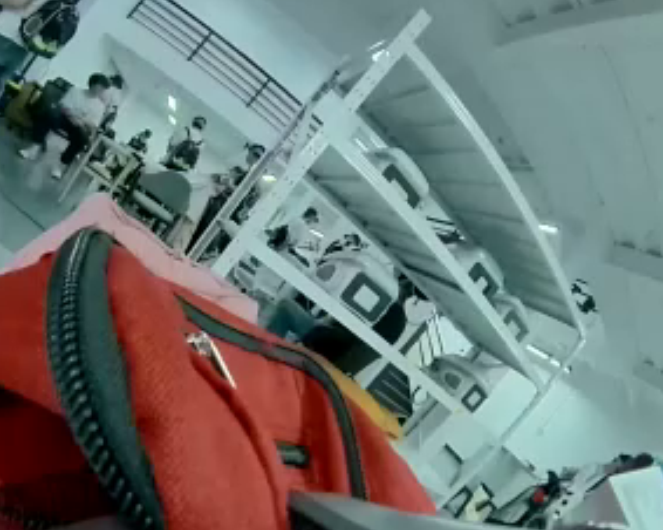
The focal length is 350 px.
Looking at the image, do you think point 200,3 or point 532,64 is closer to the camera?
point 532,64

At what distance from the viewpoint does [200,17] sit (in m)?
4.436

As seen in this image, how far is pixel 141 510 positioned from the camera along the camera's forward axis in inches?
2.60

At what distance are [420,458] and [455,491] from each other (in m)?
0.334

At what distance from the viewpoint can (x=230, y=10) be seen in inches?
182.22

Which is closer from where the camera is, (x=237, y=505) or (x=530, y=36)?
(x=237, y=505)

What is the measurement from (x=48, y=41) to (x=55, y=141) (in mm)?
1683

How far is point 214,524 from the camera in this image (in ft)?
0.245

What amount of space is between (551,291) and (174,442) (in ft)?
6.443

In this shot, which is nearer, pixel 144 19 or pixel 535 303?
pixel 535 303

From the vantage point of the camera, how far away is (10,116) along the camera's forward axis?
2697 mm

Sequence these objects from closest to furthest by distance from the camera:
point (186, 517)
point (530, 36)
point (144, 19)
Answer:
point (186, 517)
point (530, 36)
point (144, 19)

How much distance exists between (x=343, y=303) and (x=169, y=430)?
4.218 ft

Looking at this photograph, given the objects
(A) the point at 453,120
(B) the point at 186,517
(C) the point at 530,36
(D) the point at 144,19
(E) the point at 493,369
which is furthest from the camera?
(D) the point at 144,19

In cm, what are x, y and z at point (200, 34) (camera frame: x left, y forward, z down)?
(171.0, 446.9, -338.7)

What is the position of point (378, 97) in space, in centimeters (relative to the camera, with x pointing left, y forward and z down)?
(-20.7, 143.7, -68.6)

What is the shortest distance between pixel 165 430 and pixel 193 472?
0.014 metres

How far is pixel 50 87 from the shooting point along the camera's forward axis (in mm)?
2766

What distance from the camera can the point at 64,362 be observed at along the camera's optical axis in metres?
0.077

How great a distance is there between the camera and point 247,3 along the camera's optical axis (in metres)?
4.707

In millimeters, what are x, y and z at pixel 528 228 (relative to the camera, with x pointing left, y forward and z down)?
(-812, 1439, -160)

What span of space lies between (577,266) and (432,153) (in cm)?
212.9

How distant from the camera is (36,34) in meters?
1.394
